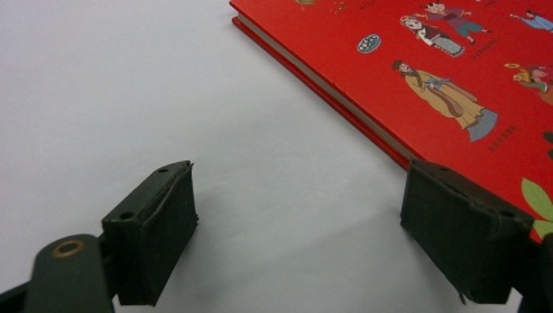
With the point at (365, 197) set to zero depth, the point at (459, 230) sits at -1.6 inches.
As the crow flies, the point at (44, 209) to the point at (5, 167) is 1.1 inches.
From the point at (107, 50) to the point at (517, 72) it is 7.7 inches.
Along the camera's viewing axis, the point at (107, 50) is 5.8 inches out.
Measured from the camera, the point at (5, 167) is 4.5 inches away.
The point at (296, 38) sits 5.2 inches from the camera.
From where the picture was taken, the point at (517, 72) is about 4.7 inches away.
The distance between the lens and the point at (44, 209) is 4.2 inches.
